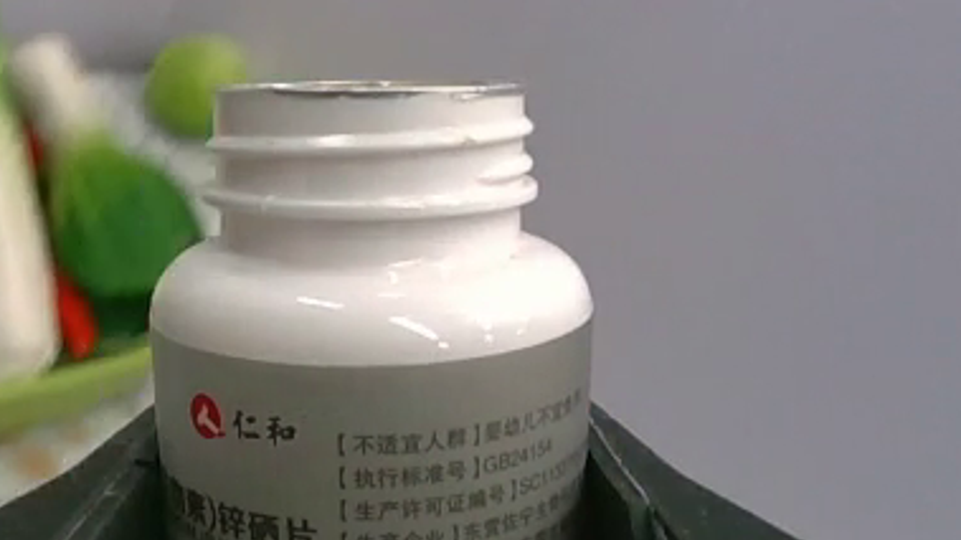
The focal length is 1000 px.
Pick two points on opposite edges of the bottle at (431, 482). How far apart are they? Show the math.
True span ≈ 4.4 cm
Endpoints: (166, 482), (579, 482)
Span in the image = 579 − 166 = 413 px
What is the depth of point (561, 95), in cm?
78.2
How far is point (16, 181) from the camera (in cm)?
59.1
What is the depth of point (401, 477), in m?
0.093
